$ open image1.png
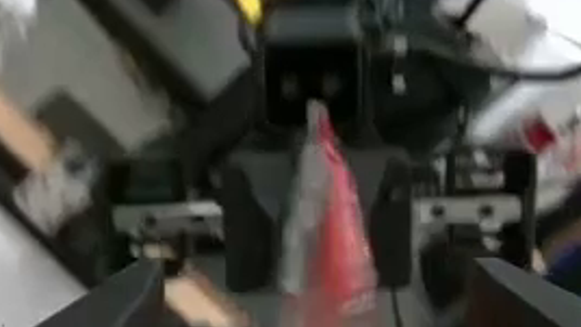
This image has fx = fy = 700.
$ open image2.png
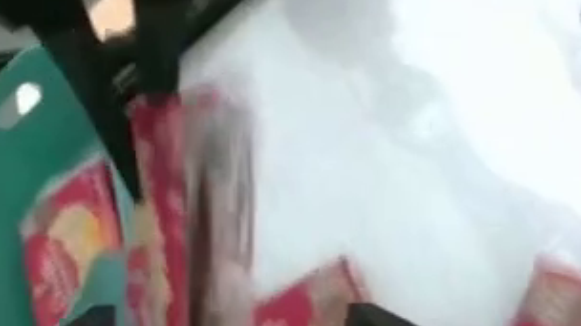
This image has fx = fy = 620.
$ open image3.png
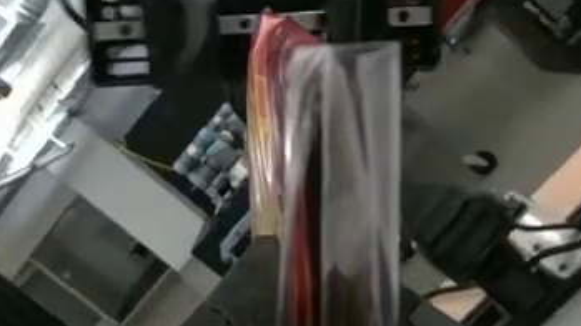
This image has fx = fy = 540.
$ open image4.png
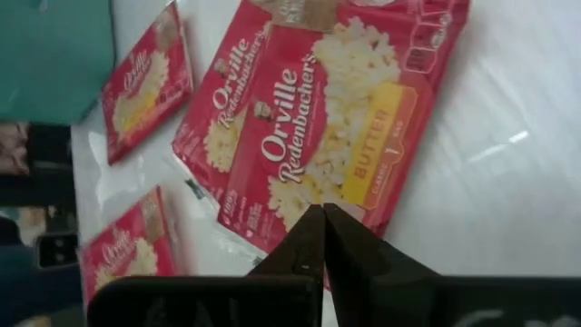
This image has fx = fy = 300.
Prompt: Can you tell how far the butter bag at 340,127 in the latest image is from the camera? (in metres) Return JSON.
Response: {"answer_m": 0.150}

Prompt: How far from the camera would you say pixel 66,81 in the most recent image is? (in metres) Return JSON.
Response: {"answer_m": 0.331}

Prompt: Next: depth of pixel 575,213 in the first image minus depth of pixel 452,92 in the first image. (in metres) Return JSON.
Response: {"answer_m": 4.093}

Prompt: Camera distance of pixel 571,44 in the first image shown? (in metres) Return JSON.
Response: {"answer_m": 4.944}

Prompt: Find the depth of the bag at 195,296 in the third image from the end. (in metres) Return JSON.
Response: {"answer_m": 0.159}

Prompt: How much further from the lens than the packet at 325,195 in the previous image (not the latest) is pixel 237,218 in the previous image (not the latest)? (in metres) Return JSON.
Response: {"answer_m": 2.584}

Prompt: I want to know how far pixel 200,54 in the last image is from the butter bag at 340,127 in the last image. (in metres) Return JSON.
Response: {"answer_m": 0.172}

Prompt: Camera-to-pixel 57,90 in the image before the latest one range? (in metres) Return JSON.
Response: {"answer_m": 4.177}

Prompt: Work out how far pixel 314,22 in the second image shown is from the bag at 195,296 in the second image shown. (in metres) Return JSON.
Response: {"answer_m": 0.374}

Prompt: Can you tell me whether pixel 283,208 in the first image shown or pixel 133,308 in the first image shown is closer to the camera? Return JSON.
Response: {"answer": "pixel 133,308 in the first image shown"}

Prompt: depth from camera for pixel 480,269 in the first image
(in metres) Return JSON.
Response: {"answer_m": 0.103}

